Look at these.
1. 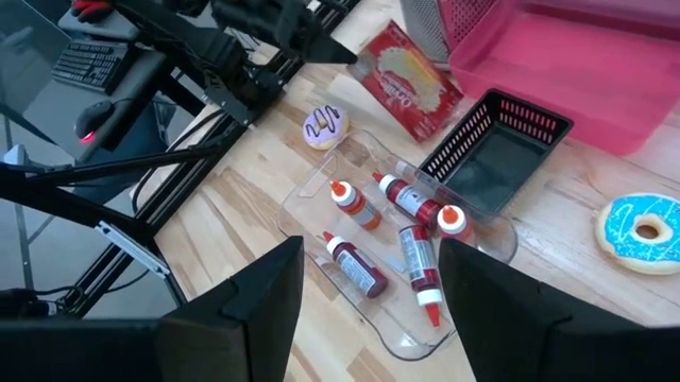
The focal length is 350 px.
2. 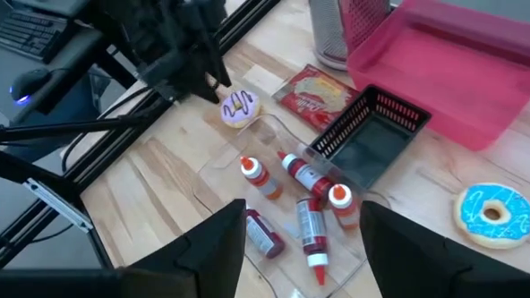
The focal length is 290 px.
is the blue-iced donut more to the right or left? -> right
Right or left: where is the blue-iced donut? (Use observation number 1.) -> right
